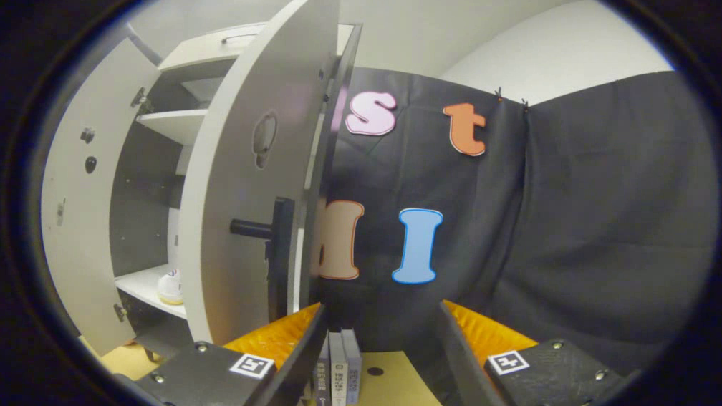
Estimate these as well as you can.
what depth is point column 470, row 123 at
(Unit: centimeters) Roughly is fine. Approximately 84 cm.
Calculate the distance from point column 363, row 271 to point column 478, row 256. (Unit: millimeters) Just about 444 mm.
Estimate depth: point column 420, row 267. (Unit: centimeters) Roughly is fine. 78 cm or so.
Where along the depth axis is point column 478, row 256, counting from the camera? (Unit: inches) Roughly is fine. It's 31 in away.
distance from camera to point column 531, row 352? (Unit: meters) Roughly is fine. It's 0.05 m away.
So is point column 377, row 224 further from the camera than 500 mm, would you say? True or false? True
